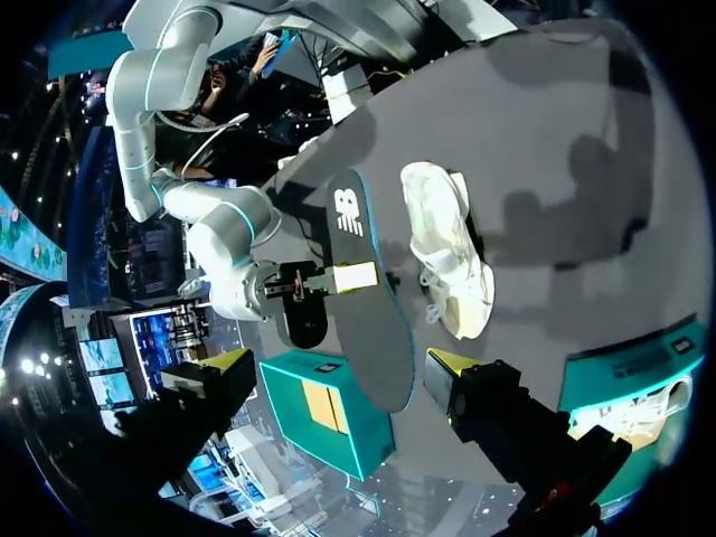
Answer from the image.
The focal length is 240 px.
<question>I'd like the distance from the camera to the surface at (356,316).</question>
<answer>244 millimetres, roughly.</answer>
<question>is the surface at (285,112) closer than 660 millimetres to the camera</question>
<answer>No.</answer>
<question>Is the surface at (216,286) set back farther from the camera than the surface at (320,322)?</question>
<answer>Yes.</answer>
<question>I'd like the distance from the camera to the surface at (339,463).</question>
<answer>I'd estimate 479 millimetres.</answer>
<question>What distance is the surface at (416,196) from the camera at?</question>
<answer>The depth is 330 millimetres.</answer>
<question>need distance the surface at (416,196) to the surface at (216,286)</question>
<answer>They're about 378 millimetres apart.</answer>
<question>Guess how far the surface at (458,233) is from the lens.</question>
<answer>It's roughly 284 millimetres from the lens.</answer>
